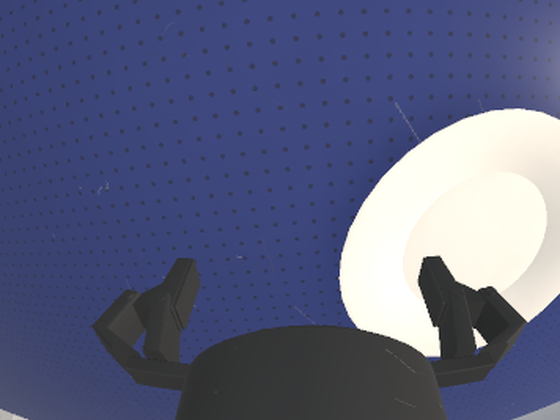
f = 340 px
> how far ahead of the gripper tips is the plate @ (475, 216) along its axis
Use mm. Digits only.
63
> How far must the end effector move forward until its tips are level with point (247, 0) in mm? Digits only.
69
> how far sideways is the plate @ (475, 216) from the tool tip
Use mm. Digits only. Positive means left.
-113
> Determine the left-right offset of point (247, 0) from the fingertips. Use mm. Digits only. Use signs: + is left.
31
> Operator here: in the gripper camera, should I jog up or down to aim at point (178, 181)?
up
